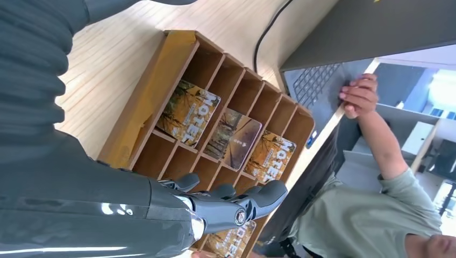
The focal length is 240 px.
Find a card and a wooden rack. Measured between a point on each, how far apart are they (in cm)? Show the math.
Card: at (192, 104), depth ≈ 24.8 cm
Wooden rack: at (257, 95), depth ≈ 26.7 cm
Gap across the image ≈ 7.0 cm
Depth gap = 26.7 − 24.8 = 1.9 cm
Distance = √(gap across the image² + depth gap²) = √(7.0² + 1.9²) = 7.3 cm
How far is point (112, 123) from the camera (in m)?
0.28
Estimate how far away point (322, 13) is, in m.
0.49
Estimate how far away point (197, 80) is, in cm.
26.5
